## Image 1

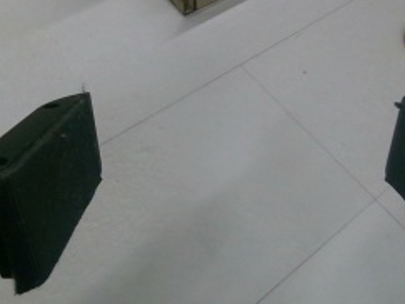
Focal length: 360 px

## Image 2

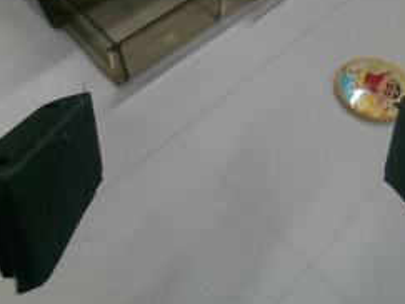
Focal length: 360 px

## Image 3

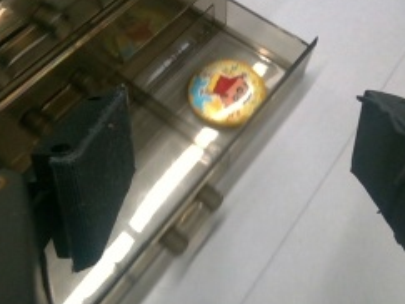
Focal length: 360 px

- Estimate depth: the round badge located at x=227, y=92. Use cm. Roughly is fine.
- 20 cm
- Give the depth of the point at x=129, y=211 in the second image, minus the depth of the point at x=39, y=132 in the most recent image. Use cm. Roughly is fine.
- 3 cm
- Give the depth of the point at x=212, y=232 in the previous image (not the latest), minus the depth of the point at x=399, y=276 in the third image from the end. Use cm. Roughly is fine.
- 3 cm
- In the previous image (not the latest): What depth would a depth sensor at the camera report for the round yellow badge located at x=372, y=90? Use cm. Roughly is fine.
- 20 cm
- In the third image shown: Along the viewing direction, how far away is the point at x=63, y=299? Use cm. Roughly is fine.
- 16 cm
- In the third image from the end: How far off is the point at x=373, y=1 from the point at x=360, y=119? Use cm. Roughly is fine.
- 9 cm
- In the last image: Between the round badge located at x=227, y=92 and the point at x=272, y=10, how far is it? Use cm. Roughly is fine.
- 8 cm
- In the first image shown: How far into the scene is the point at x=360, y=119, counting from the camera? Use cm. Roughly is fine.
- 17 cm
